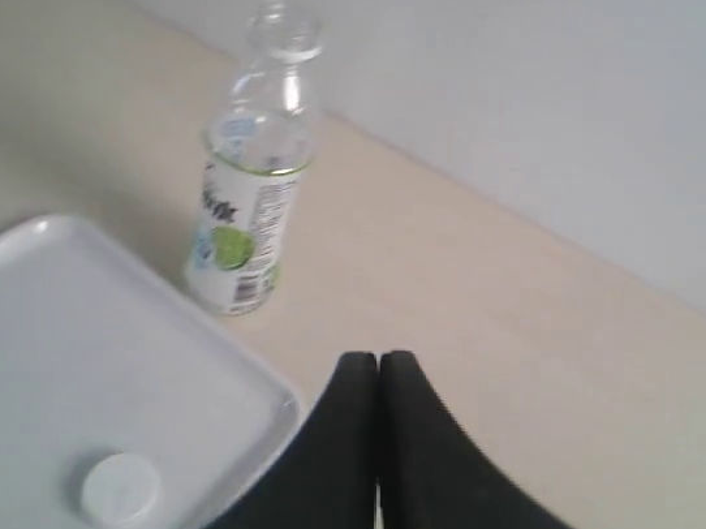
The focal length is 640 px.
(1) Determine whether the spot at pixel (103,78) or the spot at pixel (542,468) is closer to the camera.
Solution: The spot at pixel (542,468)
(2) Report the depth value at the spot at pixel (209,487).
Solution: About 0.398 m
(3) For this image, is the spot at pixel (218,214) less than 0.3 m away from the camera? (yes/no)
Solution: No
(4) Compute the depth of the spot at pixel (207,400) in camera coordinates.
Solution: About 0.435 m
